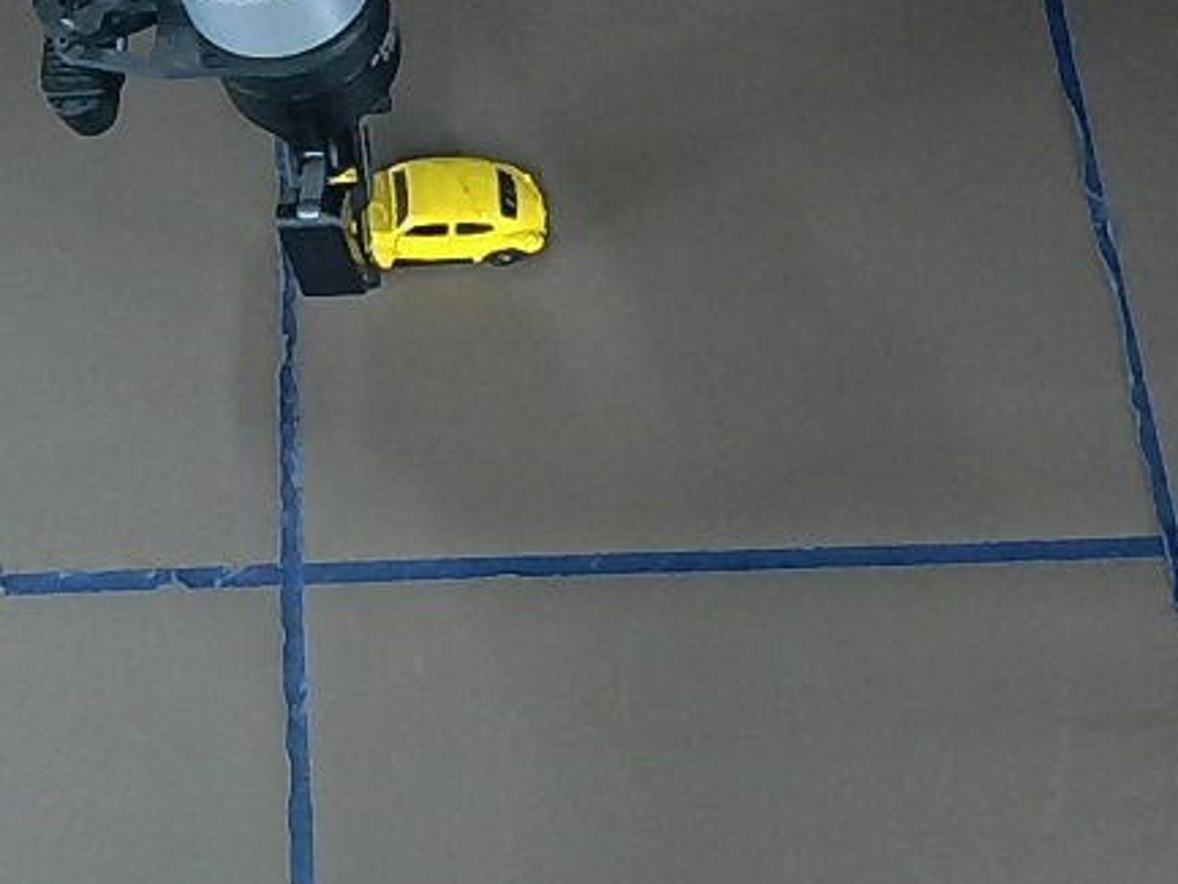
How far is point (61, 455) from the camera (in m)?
0.850
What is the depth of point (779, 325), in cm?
89.2
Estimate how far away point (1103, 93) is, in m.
0.959
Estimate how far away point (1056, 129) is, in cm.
94.6
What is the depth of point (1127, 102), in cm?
96.0
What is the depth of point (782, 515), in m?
0.852
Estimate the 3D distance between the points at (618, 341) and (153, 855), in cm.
31.4
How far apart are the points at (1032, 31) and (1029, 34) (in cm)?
0.2
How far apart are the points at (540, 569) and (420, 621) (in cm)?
6.0
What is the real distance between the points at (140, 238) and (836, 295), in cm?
33.5
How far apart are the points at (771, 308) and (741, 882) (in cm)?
26.8
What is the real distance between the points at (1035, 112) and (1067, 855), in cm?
37.0
